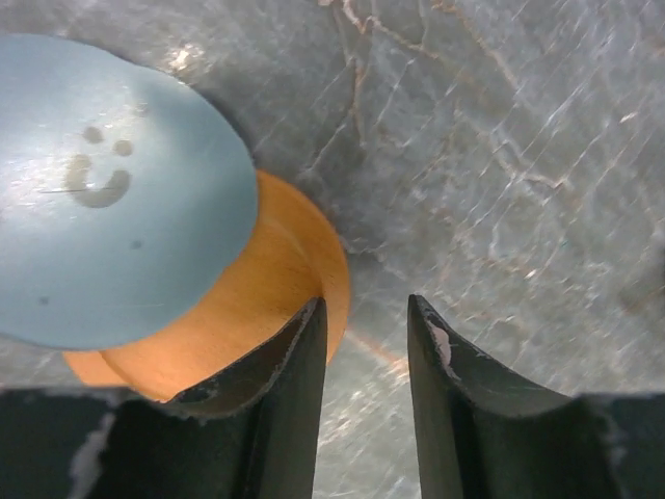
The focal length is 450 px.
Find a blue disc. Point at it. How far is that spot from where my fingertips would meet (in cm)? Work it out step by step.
Where the fingertips would meet: at (364, 307), depth ≈ 14.9 cm
Blue disc: at (89, 181), depth ≈ 12.1 cm
Forward = object depth − fingertip depth = 12.1 − 14.9 = -2.8 cm
Right of the fingertips ≈ -7.4 cm
Down from the fingertips ≈ -3.7 cm
Straight-line distance = √(forward² + right² + down²) = √((-2.8)² + (-7.4)² + (-3.7)²) = 8.7 cm
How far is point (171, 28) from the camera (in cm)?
12.1
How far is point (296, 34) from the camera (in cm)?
13.1
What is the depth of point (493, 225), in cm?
17.1
